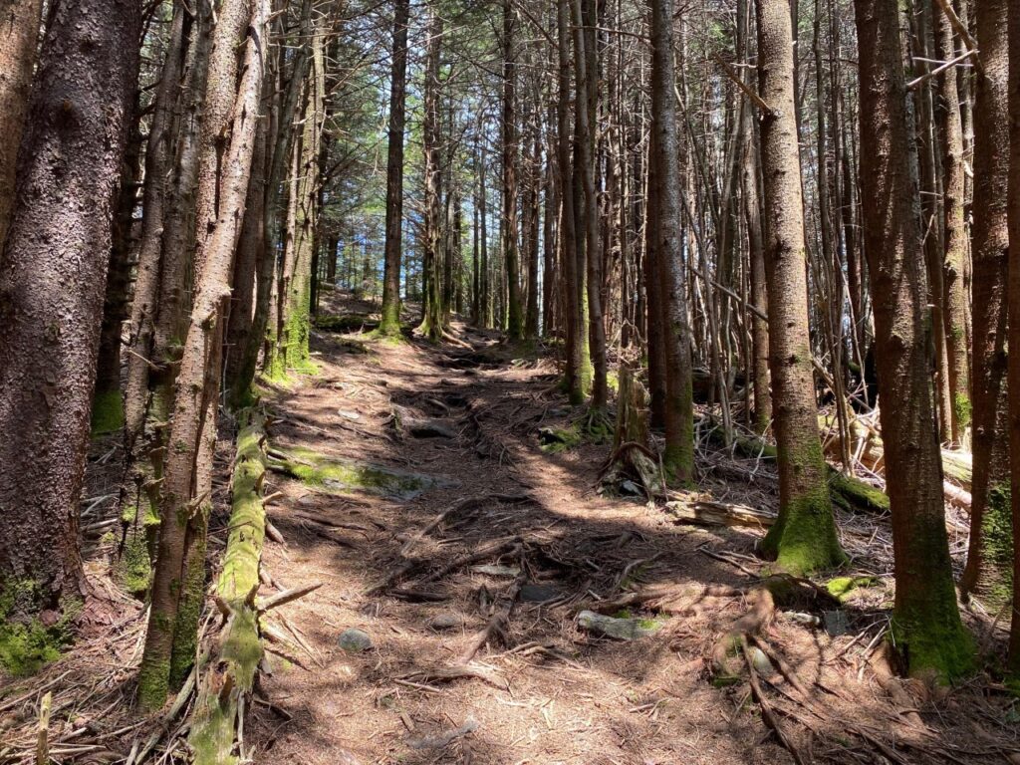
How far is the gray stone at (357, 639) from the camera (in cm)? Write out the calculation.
Endpoints: (338, 641), (373, 641)
Actual span ≈ 20.3 cm
Apparent span = 373 - 338 = 35 px
Focal length ≈ 670 px
Distance from the camera = focal length · actual span / apparent span = 670 · 20.3 / 35 = 388.6 cm
